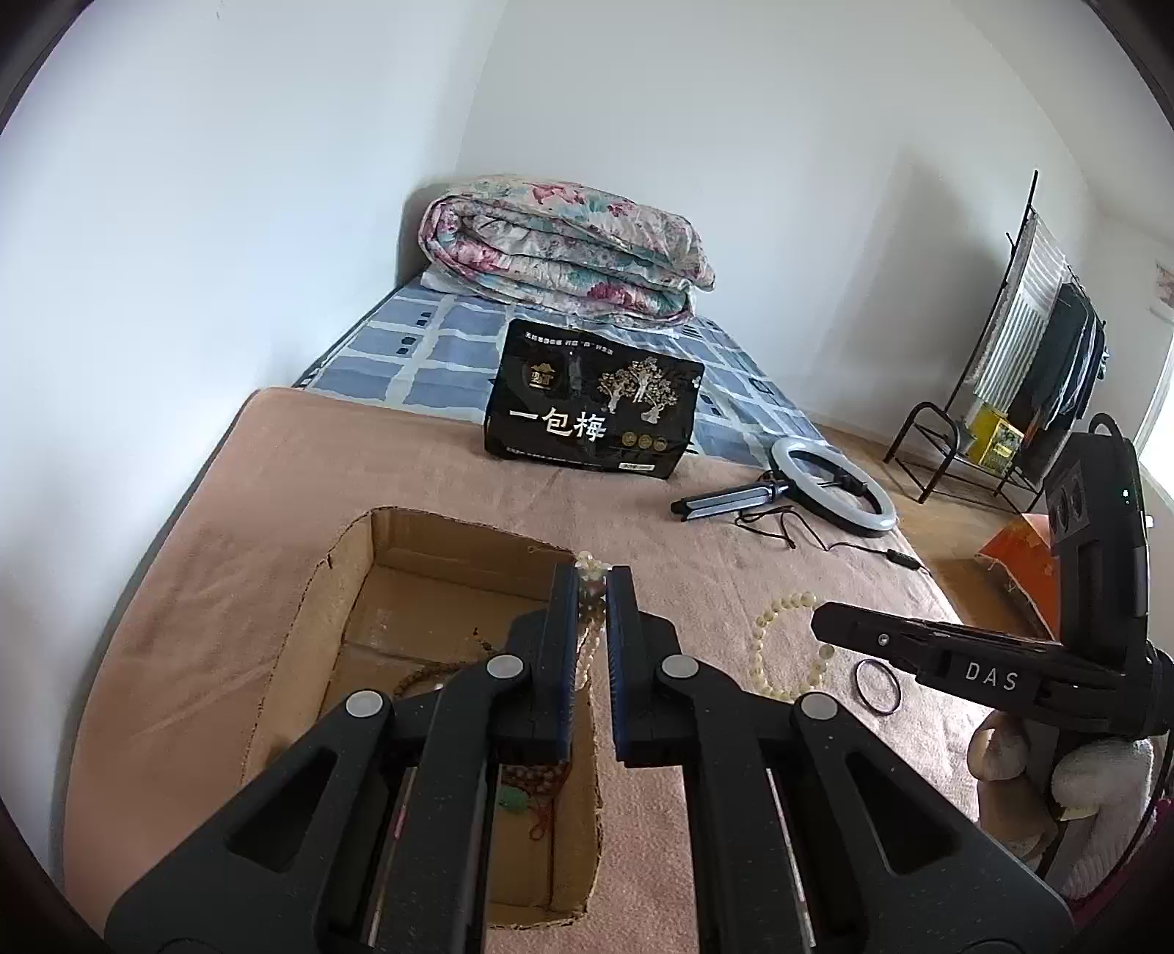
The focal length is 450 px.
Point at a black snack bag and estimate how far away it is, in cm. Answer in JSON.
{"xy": [580, 398], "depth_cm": 49.8}
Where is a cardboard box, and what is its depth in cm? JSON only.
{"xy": [413, 594], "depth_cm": 32.2}
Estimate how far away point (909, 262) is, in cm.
152.0
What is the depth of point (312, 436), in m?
0.428
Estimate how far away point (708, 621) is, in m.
0.389
